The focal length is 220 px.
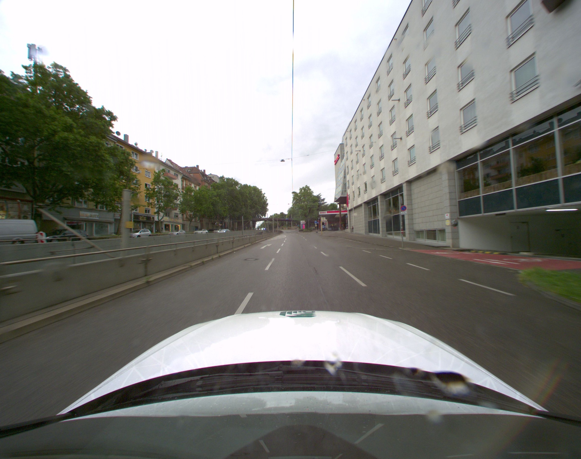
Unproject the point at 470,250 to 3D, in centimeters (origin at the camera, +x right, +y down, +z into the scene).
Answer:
(1088, 138, 1346)

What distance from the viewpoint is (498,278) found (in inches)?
246

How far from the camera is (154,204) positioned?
5112 cm

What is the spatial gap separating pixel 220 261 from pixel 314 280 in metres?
5.96

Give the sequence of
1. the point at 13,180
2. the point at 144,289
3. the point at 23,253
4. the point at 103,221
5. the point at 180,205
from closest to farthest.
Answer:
the point at 144,289 → the point at 23,253 → the point at 13,180 → the point at 103,221 → the point at 180,205

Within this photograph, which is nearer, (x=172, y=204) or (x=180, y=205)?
(x=172, y=204)

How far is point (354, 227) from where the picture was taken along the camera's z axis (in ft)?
122

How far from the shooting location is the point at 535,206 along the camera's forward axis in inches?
412

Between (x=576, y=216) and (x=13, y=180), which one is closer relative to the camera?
(x=576, y=216)

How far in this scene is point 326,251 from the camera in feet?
49.5

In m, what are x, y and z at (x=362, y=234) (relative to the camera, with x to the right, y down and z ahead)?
(10.52, 0.90, 33.51)

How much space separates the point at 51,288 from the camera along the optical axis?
13.6ft

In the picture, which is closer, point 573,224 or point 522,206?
point 522,206

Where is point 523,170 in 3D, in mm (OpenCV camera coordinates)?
(18412, -4597, 17459)

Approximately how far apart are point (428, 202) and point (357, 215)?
20.6m

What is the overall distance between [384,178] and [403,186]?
551cm

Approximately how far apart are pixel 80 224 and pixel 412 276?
4697 cm

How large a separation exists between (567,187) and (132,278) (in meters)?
16.9

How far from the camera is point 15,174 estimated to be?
2075cm

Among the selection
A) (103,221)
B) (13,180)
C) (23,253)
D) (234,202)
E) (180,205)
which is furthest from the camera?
(234,202)

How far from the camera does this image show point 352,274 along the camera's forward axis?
7.26m

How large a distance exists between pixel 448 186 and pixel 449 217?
2.19 m

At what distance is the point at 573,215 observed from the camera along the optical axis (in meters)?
15.5
